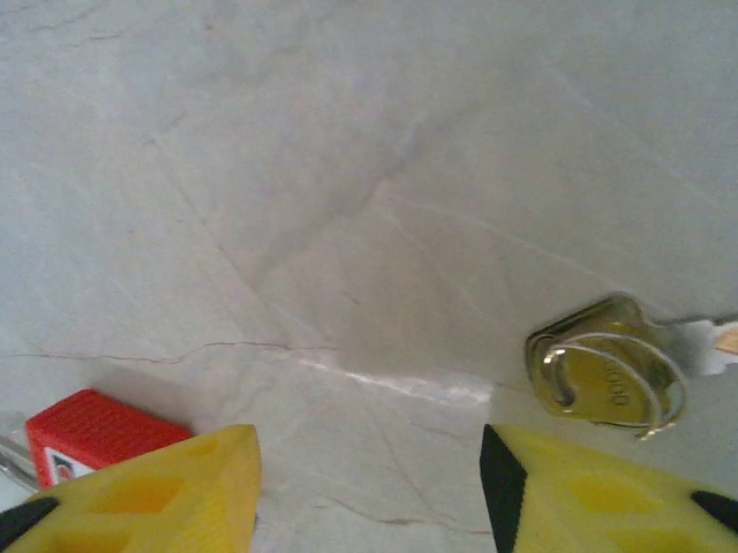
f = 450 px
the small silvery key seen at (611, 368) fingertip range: 0.049 metres
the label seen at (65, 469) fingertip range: 0.097 metres
